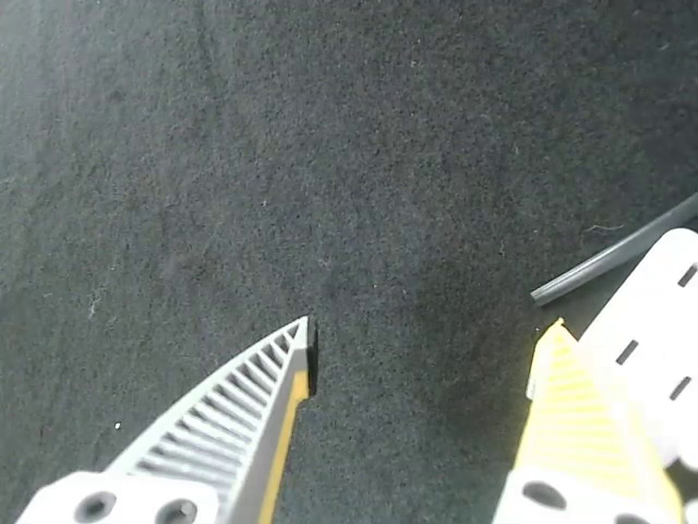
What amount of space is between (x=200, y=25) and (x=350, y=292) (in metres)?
0.141

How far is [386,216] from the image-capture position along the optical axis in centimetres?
16.6

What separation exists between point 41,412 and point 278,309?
0.401ft

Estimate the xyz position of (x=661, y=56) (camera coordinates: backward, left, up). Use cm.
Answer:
(-14.2, -9.3, 5.7)

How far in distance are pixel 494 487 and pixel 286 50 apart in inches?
6.67

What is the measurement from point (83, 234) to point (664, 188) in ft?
0.729

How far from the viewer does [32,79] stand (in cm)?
26.4

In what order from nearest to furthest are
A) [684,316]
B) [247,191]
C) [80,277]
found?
[684,316]
[247,191]
[80,277]

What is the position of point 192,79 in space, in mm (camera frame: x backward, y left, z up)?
(-215, 63, 76)

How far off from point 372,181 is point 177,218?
0.085 m

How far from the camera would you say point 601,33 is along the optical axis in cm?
15.0

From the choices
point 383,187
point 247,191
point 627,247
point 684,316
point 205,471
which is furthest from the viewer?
point 247,191

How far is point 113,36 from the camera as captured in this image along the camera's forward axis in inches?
9.54

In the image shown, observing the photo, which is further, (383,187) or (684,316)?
(383,187)

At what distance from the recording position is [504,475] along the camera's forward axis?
0.136 meters

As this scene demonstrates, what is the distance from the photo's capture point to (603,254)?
13.7 centimetres

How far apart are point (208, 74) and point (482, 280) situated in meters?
0.144

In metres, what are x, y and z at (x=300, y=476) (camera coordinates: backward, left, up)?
(-0.160, 0.012, -0.071)

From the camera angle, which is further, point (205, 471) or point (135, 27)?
point (135, 27)

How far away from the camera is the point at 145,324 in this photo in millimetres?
199

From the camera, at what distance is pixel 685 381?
107 millimetres

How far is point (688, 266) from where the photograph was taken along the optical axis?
11.4 centimetres
